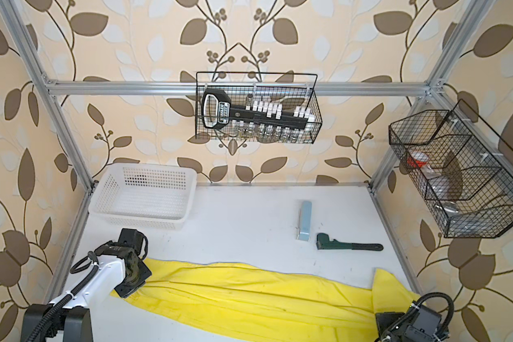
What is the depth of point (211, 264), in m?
0.979
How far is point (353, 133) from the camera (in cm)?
107.8
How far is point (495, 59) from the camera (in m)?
0.741
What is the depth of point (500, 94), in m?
0.719
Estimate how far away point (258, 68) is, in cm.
90.4
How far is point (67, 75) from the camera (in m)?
0.921
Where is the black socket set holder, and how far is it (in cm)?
(218, 109), 86.2 cm
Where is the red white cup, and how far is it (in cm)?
(418, 159), 82.6 cm
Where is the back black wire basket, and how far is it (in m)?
(279, 107), 0.831 m
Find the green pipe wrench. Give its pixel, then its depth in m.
(322, 241), 1.033 m
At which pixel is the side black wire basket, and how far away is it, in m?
(472, 183), 0.749 m
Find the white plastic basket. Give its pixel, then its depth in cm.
(129, 195), 118.1 cm
